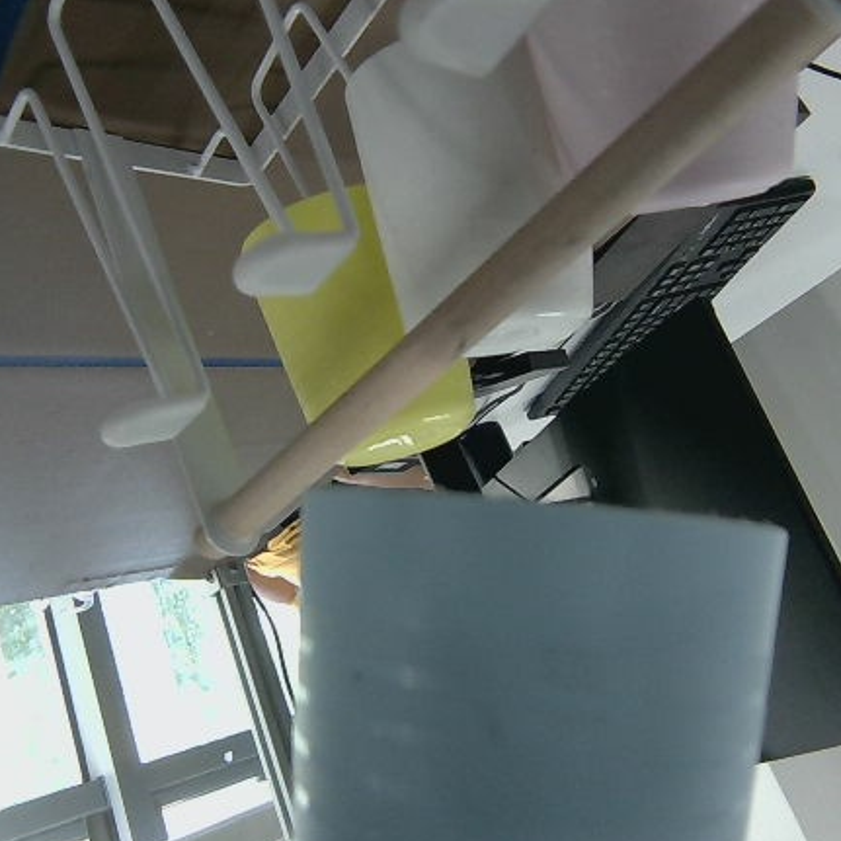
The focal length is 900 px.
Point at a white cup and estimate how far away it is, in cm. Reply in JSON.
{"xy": [533, 689], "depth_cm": 8.5}
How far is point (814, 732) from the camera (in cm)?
60.3
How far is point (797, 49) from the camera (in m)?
0.157
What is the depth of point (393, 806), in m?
0.089
